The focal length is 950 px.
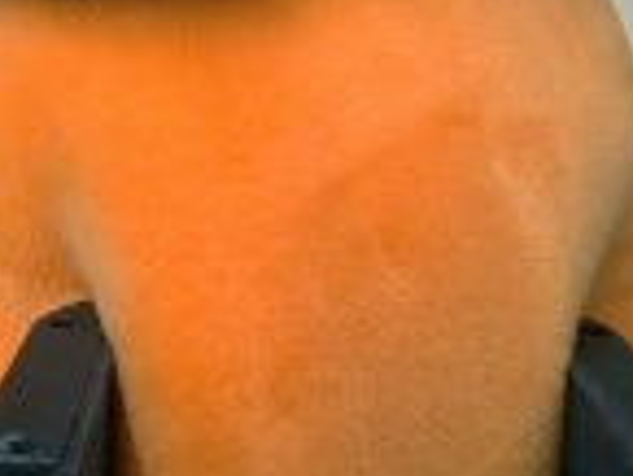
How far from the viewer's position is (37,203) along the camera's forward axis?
0.290 feet

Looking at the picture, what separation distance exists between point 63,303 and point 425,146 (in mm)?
38

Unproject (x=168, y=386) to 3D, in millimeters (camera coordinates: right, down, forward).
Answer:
(-13, 13, 79)

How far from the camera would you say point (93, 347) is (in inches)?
3.30

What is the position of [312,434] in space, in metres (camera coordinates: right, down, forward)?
(-0.001, 0.017, 0.080)

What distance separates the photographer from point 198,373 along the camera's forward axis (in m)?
0.08

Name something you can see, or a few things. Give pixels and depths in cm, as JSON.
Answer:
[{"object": "orange plush toy", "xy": [281, 320], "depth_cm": 8.0}]

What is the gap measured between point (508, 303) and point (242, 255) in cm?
2.3

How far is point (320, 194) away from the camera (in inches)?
3.21

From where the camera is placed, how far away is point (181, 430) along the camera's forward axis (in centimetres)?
7.9

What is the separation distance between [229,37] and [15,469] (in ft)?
0.14

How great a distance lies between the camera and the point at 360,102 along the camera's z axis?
83mm

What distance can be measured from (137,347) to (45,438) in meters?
0.01

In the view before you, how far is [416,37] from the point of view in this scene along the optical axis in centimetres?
8.5

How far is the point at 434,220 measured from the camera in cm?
8.2
